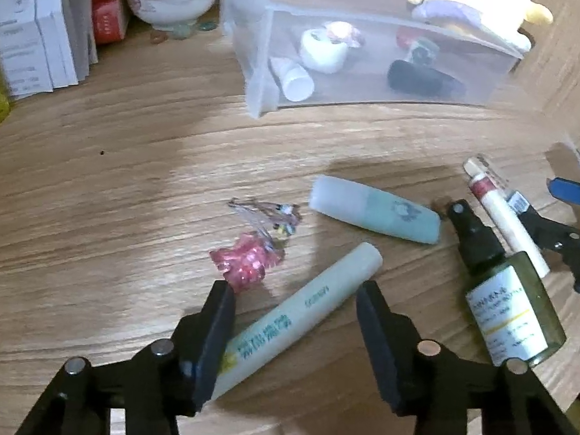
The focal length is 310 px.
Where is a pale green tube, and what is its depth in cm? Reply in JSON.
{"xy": [297, 322], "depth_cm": 11.3}
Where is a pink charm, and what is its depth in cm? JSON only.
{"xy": [247, 262], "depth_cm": 13.8}
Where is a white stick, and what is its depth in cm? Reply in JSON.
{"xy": [504, 216], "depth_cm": 16.9}
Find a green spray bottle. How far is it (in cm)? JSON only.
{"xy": [504, 298], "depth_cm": 10.8}
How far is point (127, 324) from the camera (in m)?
0.112
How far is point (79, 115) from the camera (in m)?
0.177
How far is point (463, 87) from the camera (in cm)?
23.7
